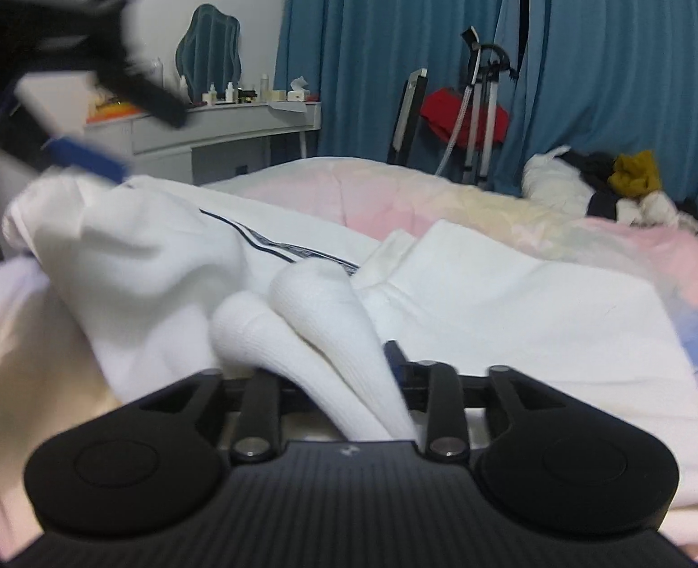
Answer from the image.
Q: Which is nearest the camera out of the point at column 592, row 171 and the point at column 199, row 139?
A: the point at column 592, row 171
Q: Going by depth from the camera, is the point at column 593, row 186 the nearer one relative to the point at column 282, row 10? Return a boolean.
A: true
Q: What is the Euclidean distance between the point at column 614, row 181 and the point at column 282, row 10, in meters?
A: approximately 2.122 m
Q: Checking: how far is the point at column 541, row 129 from my camera right now, in meters?
A: approximately 1.229 m
Q: Please report the distance between the lens and the point at column 614, row 181. Measure in meters.
A: approximately 0.865 m
Q: How far from the camera would you say the point at column 547, row 19 is, in meters?
A: approximately 0.959 m
